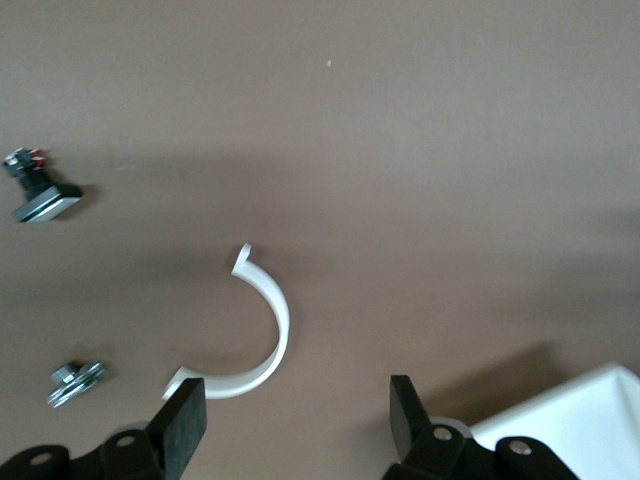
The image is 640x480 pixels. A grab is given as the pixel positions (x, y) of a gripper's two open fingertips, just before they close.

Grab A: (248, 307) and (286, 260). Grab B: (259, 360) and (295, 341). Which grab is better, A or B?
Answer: A

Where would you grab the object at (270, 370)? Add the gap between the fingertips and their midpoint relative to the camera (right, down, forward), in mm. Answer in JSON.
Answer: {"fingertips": [[269, 329], [297, 336]], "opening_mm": 33, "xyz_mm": [-44, 98, 427]}

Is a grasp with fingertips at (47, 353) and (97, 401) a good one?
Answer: Yes

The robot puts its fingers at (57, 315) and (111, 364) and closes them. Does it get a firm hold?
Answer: No

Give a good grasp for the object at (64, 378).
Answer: [[58, 357], [90, 394]]

